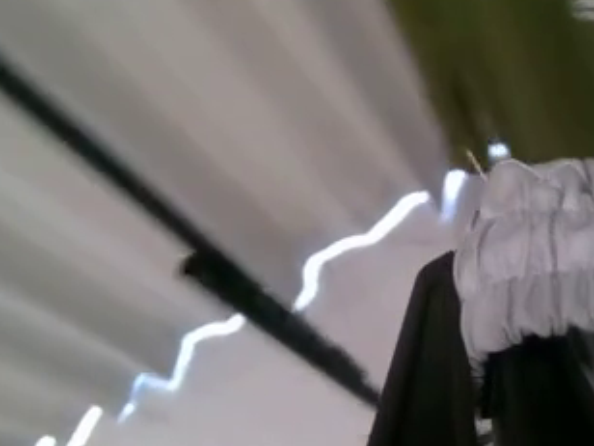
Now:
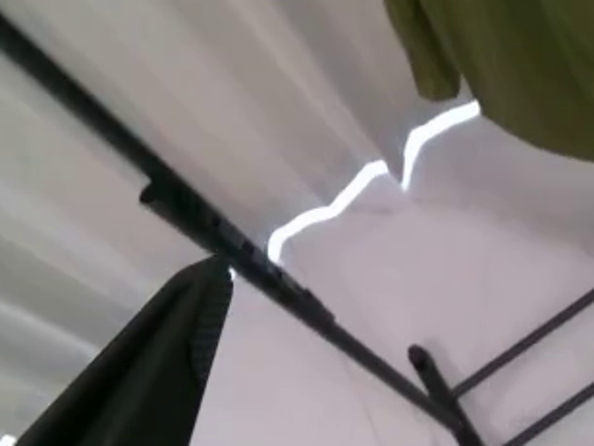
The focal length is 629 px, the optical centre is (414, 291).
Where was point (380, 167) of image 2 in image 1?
[421, 196]
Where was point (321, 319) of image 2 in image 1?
[353, 381]
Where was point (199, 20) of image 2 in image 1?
[250, 49]
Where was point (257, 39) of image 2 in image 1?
[306, 69]
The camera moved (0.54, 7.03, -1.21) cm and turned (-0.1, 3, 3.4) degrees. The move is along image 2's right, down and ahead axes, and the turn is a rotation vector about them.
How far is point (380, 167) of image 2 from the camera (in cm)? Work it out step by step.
Match in image 1: (421, 196)
Lens distortion: small
With the camera's turn undone = (421, 196) rotated by (0.1, -3, -3.4) degrees = (382, 196)
Disparity in y = 196 - 167 = 29 px
Pixels from centre = 196 - 291 = -95 px
Depth = (focal length · move down - pixels from centre · move ahead) / disparity = (629 · 7.03 - (-95) · (-1.21)) / 29 = (4421.87 - 114.95) / 29 = 4306.92 / 29 = 148.5 cm
